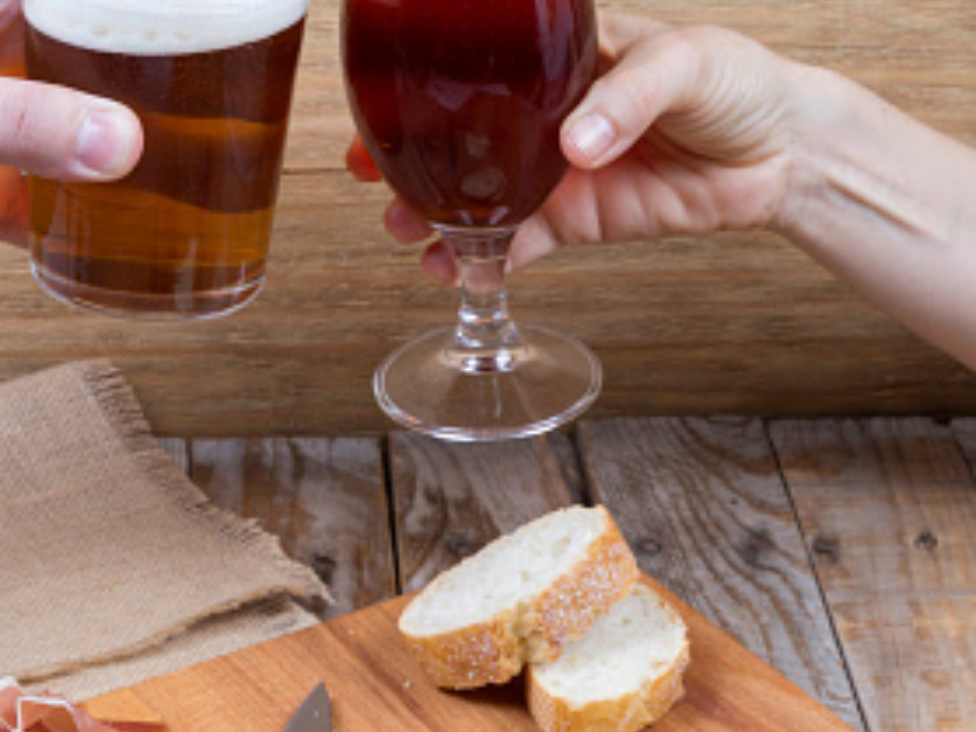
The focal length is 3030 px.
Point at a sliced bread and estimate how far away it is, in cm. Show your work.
Location: (519, 597)
Edges: (418, 656), (620, 537)
Apparent size = √((620 - 418)² + (656 - 537)²) = 234 px
Physical size ≈ 7.3 cm
Distance from the camera = focal length × physical size / apparent size = 3030 × 7.3 / 234 = 94.5 cm
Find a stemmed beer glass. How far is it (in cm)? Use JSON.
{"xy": [470, 82], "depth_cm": 86.3}
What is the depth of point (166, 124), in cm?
83.7
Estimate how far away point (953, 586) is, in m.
1.089
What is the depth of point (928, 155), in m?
1.064
